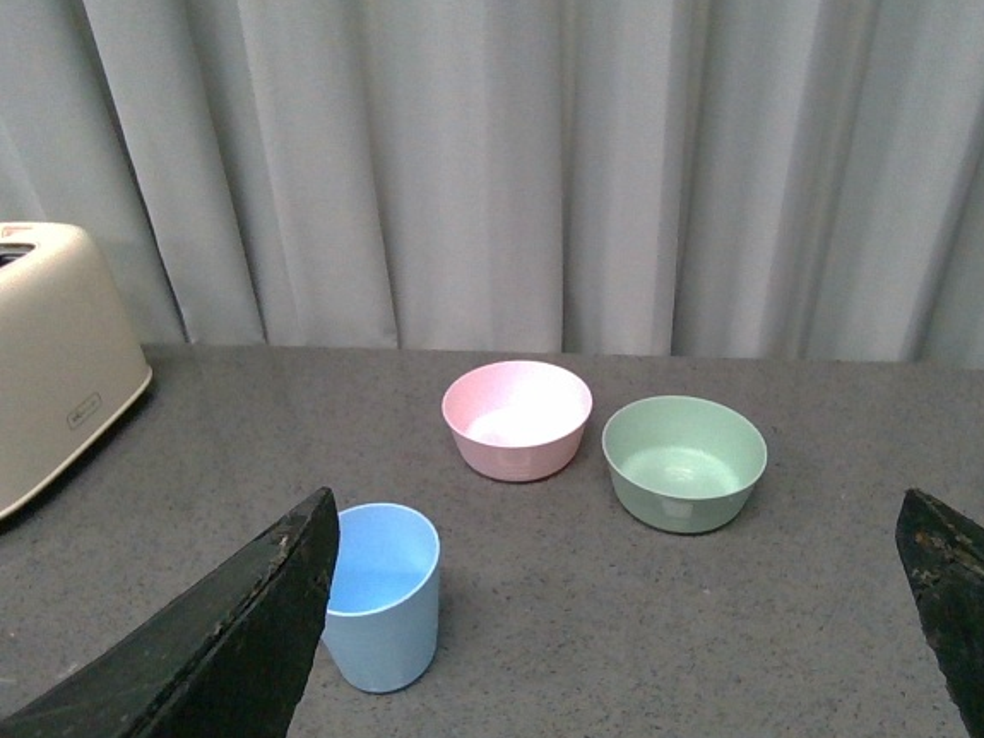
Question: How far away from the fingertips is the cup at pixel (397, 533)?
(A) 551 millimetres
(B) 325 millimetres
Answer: (B)

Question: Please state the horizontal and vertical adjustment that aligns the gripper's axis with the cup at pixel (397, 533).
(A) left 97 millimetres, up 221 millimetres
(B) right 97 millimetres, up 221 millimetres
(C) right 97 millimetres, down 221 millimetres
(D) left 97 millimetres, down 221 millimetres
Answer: (D)

